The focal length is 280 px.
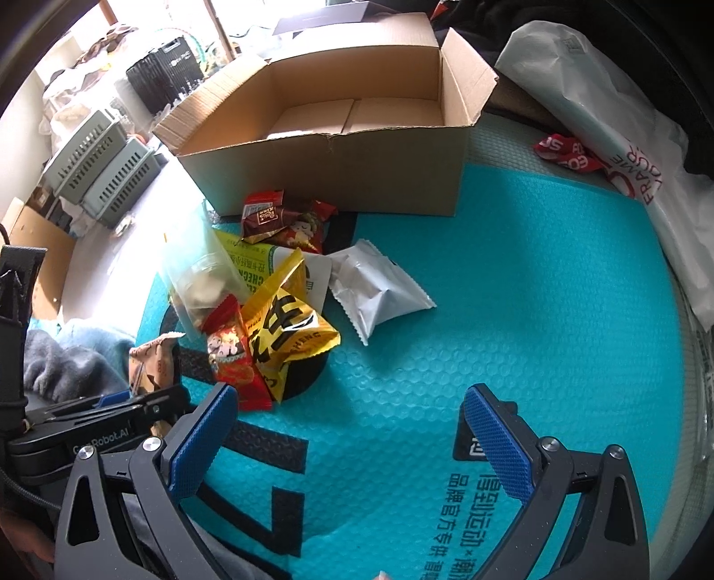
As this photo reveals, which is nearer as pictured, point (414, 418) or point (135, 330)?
point (414, 418)

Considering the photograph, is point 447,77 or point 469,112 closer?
point 469,112

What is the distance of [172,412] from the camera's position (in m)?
0.139

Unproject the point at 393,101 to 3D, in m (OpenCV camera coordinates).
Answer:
(0.056, -0.273, 0.292)

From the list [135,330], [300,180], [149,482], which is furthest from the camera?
[135,330]

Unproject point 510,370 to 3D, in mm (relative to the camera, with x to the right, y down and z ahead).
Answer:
(102, 42, 152)

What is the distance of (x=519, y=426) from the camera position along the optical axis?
7.3 cm

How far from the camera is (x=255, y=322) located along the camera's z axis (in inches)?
6.91

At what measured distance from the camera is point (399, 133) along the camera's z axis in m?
0.139

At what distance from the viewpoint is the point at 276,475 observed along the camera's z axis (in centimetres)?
15.2

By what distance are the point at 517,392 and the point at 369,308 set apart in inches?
4.33

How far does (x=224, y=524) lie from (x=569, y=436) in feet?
0.856

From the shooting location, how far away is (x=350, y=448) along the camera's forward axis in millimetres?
153

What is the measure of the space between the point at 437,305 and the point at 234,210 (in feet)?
0.670

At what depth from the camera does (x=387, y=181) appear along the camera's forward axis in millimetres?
181

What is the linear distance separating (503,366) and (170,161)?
5.362 ft

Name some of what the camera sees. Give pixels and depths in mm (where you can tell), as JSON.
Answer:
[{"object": "open cardboard box", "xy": [338, 174], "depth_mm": 181}, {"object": "white packet", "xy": [379, 285], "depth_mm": 157}, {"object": "red packet", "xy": [232, 357], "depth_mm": 169}, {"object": "mat", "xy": [512, 290], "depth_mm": 173}, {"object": "white plastic bag", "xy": [625, 133]}, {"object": "yellow packet", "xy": [290, 330], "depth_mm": 145}]

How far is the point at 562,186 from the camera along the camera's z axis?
20.0 centimetres
